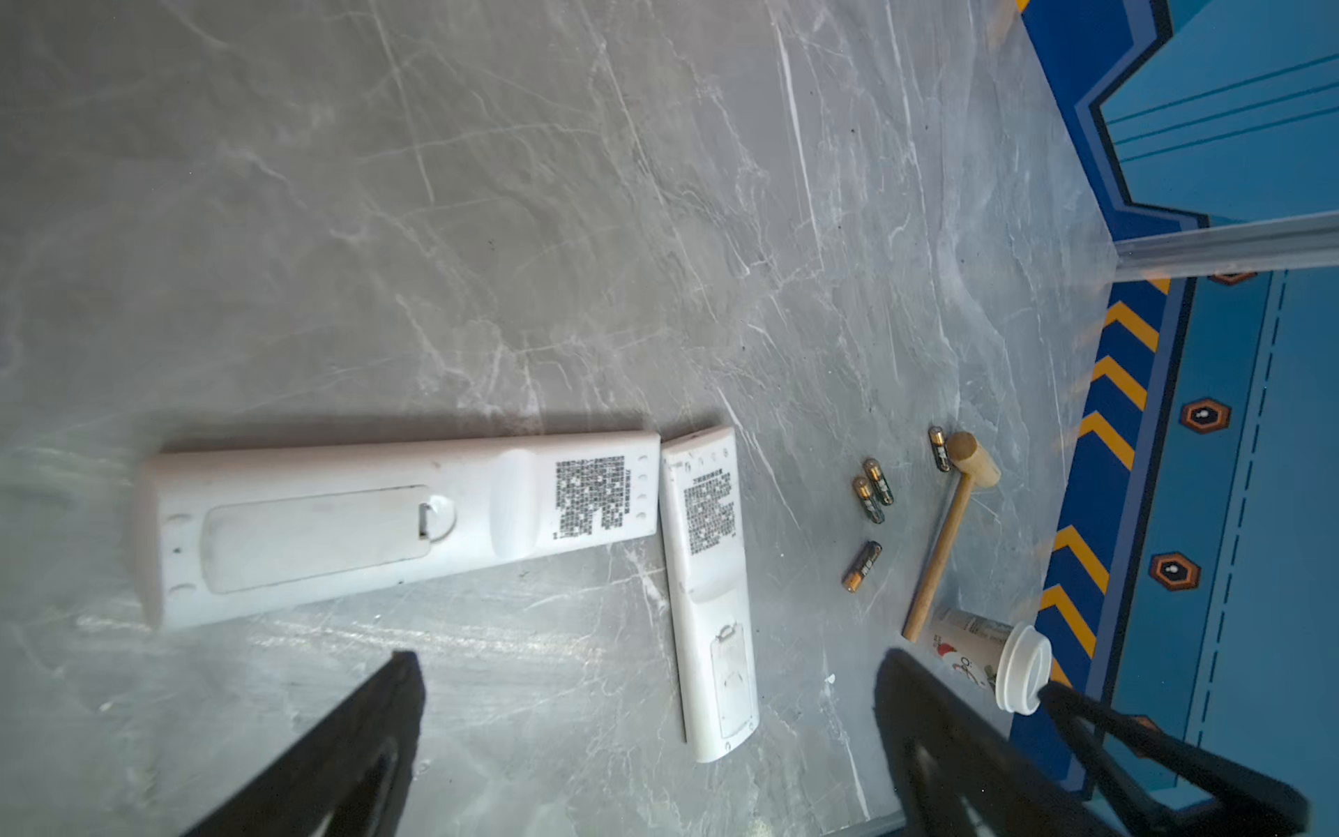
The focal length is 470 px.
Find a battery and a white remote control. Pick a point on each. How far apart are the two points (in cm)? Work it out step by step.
Battery: at (872, 550), depth: about 37.0 cm
White remote control: at (699, 469), depth: about 24.7 cm
Difference in the image plane: about 16.6 cm
Depth difference = 37.0 - 24.7 = 12.3 cm
Distance = sqrt(difference in the image plane^2 + depth difference^2) = sqrt(16.6^2 + 12.3^2) = 20.7 cm
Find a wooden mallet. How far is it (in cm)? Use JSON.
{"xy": [978, 469], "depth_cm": 42.7}
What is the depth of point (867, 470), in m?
0.36
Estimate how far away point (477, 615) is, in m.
0.21
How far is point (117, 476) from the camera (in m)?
0.14
